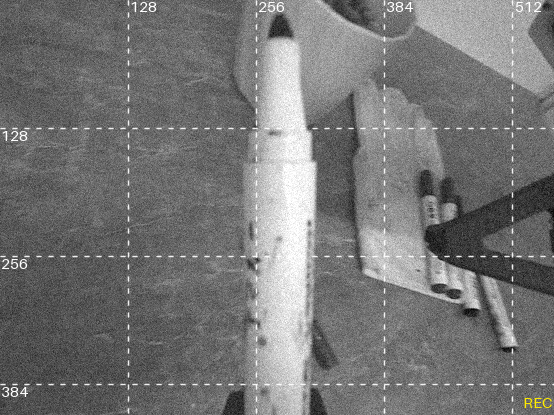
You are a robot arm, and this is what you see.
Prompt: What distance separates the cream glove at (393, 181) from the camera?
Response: 36.5 centimeters

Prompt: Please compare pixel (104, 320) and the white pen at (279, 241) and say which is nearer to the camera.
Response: the white pen at (279, 241)

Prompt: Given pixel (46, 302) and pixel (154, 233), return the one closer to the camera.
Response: pixel (46, 302)

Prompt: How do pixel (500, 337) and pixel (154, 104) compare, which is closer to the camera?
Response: pixel (154, 104)

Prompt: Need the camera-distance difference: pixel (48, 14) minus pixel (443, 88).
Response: -25.7 centimeters

